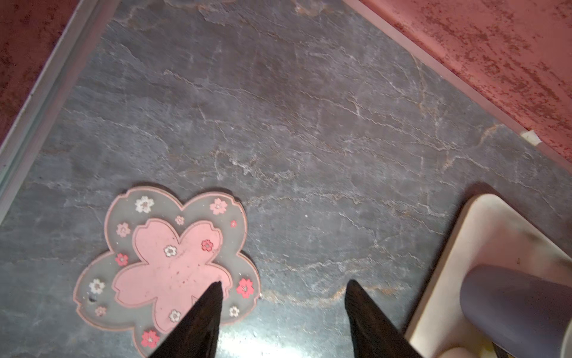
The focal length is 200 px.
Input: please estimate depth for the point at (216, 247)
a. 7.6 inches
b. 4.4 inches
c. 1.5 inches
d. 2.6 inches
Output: a
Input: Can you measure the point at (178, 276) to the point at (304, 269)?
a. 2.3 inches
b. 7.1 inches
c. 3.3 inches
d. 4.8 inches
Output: d
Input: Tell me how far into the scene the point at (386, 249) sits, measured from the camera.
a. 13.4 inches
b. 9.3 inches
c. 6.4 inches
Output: b
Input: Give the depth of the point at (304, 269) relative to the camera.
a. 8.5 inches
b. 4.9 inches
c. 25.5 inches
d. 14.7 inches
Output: a
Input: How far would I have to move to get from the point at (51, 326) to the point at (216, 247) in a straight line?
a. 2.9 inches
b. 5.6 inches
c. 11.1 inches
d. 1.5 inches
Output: b
